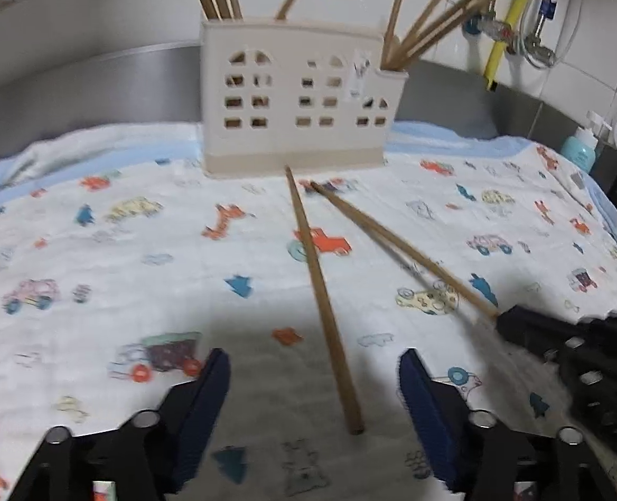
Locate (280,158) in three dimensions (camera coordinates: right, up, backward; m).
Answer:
(-0.026, 0.085, -0.293)

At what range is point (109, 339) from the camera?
155mm

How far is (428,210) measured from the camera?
0.29 m

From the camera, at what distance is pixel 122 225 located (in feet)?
0.74

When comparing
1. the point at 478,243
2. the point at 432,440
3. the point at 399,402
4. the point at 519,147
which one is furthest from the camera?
the point at 519,147

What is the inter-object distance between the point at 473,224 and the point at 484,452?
26.9 cm

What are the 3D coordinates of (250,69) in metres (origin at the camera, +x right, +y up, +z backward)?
(-0.045, 0.143, -0.225)

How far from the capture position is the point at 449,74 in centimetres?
40.6

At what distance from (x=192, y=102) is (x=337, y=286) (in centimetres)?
26.9

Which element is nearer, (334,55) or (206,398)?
(206,398)

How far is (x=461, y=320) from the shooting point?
197 mm

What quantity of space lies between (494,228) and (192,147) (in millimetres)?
323

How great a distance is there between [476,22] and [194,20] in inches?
15.64

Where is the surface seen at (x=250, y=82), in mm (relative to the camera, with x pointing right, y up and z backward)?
(-46, 135, -233)

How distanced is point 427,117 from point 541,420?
0.44 m

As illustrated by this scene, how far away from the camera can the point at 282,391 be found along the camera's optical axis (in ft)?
0.50

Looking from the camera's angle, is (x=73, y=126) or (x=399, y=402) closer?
(x=399, y=402)

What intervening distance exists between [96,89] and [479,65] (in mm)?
560

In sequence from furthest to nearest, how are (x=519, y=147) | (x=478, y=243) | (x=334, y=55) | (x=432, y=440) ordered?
(x=519, y=147), (x=478, y=243), (x=334, y=55), (x=432, y=440)

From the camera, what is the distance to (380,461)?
0.13 meters

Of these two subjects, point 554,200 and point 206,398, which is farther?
point 554,200

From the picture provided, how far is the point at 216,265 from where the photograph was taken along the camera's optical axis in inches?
8.18

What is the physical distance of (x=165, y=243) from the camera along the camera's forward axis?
0.22 metres
